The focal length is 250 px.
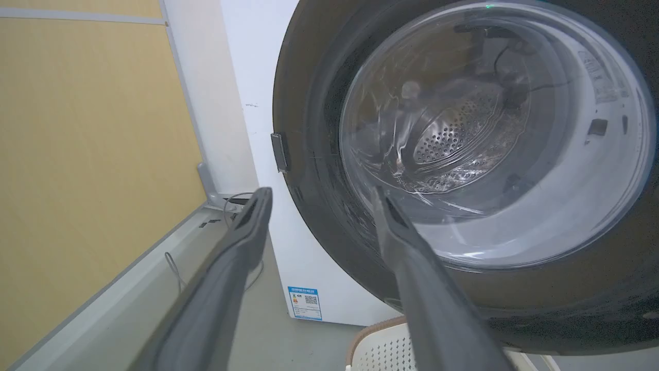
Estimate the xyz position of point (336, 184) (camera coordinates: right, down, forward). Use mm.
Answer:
(16, 8, 400)

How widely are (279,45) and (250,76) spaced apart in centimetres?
6.0

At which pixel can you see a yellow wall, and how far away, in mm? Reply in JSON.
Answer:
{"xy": [77, 155], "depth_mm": 623}

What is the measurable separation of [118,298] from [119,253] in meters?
0.140

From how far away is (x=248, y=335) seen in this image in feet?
2.007

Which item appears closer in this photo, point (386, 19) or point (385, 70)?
point (386, 19)

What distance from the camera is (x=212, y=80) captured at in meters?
0.903

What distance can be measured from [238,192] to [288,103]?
0.879 meters

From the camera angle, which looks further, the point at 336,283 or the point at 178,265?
the point at 178,265

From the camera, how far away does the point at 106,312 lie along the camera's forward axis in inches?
27.91

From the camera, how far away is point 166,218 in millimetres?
895

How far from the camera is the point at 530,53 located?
0.302 meters

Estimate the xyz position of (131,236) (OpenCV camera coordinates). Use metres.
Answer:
(-0.616, 0.181, 0.776)

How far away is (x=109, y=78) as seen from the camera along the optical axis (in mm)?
682

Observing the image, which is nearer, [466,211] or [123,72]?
[466,211]

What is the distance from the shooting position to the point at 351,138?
15.46 inches

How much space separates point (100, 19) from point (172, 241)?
728 mm

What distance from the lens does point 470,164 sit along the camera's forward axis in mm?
396
